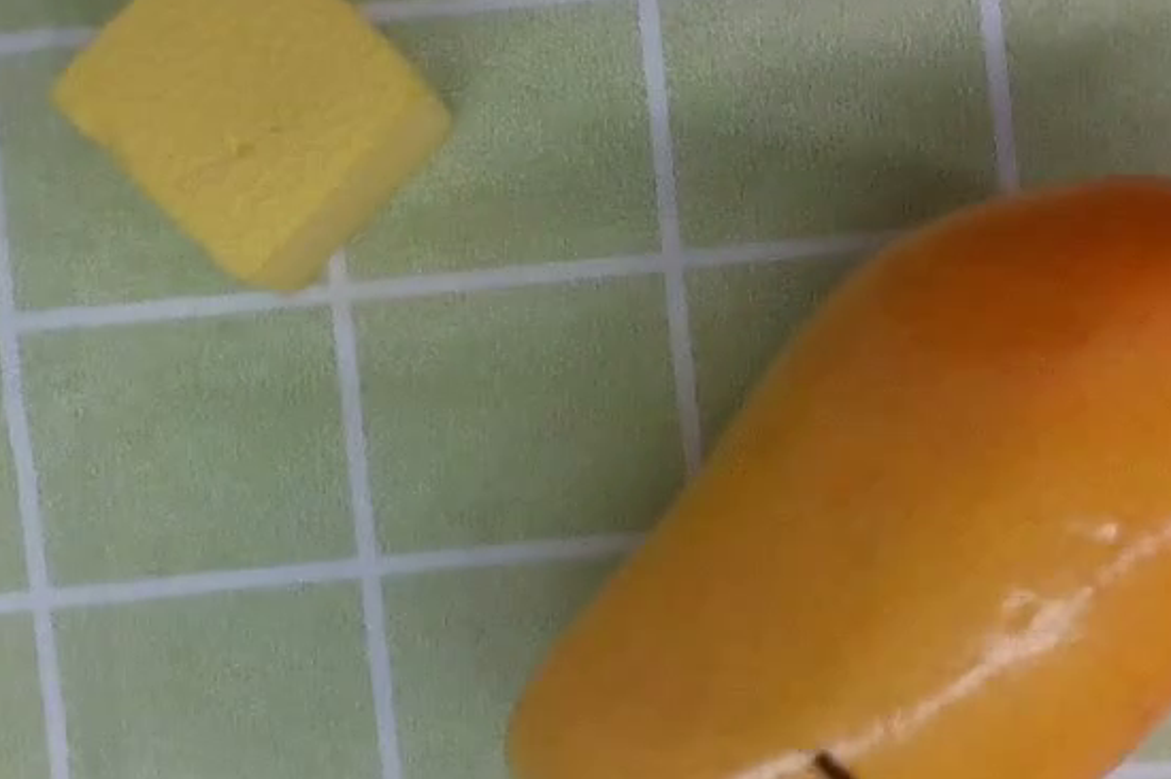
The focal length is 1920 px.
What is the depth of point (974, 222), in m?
0.238
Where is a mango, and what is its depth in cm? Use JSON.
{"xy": [948, 535], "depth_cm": 22.1}
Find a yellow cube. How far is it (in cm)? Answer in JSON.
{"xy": [254, 107], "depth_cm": 24.2}
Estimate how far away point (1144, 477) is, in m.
0.218
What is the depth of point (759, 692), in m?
0.226
